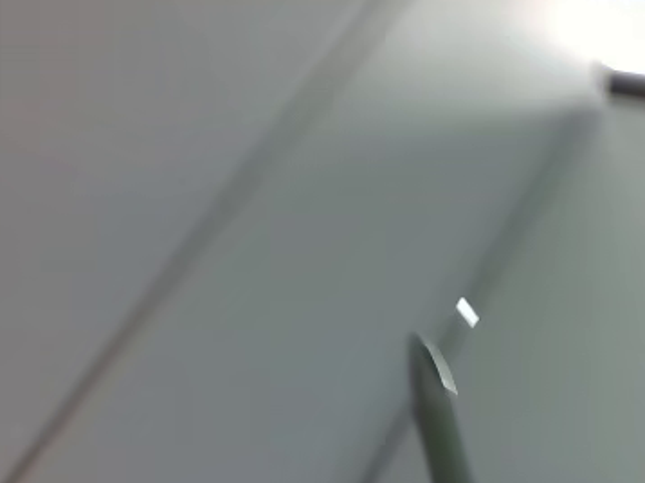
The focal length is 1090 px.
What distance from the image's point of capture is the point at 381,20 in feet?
2.141

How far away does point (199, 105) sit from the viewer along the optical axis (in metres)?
0.524

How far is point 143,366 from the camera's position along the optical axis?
54.4 cm

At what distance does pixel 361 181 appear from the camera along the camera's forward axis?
69.4 cm

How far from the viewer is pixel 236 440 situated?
65.0 centimetres

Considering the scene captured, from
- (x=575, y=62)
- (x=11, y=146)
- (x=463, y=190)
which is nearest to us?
(x=11, y=146)

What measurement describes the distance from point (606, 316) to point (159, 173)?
53.7 cm

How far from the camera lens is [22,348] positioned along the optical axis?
0.467 meters

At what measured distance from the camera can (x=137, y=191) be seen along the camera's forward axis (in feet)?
1.651

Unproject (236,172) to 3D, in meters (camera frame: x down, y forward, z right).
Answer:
(-0.035, 0.568, -0.044)

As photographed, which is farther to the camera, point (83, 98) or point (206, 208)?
point (206, 208)

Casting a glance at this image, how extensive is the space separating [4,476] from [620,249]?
0.651 m

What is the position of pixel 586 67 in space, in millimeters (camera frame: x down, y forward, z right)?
(-164, 1041, 249)

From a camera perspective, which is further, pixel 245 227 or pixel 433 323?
pixel 433 323

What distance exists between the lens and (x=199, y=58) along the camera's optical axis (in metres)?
0.514

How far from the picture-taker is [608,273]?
0.964 meters

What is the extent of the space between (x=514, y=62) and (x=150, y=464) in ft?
1.512

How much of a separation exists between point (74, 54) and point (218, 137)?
110mm

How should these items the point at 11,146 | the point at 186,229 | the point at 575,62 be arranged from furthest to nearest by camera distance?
the point at 575,62, the point at 186,229, the point at 11,146

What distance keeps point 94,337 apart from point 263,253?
0.134 m

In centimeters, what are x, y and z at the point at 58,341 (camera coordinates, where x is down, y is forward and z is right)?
(4.4, 48.5, -11.5)

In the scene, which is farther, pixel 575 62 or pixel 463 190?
pixel 575 62

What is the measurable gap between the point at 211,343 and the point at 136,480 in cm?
8.1
